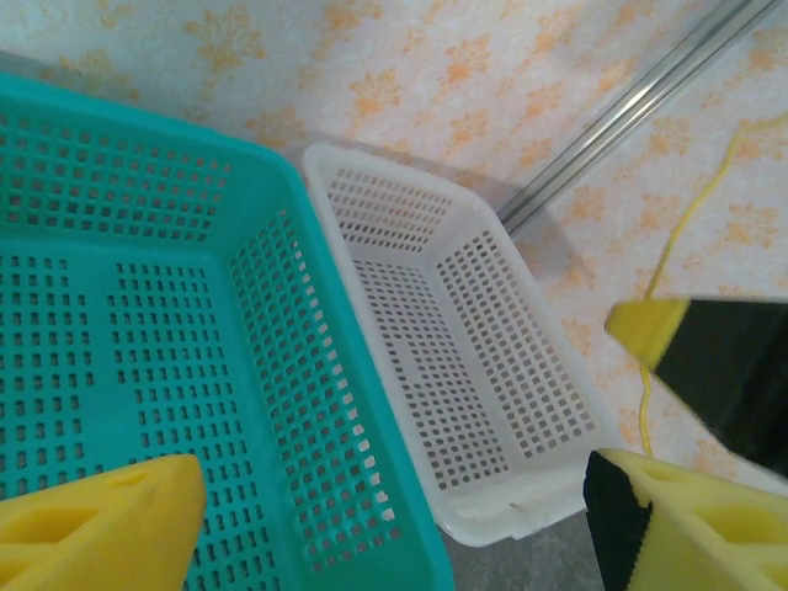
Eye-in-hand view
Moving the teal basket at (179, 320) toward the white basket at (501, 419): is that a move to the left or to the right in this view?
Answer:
Right
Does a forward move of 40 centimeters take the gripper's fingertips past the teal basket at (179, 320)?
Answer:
Yes
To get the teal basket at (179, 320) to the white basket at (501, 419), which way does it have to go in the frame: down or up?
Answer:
Down
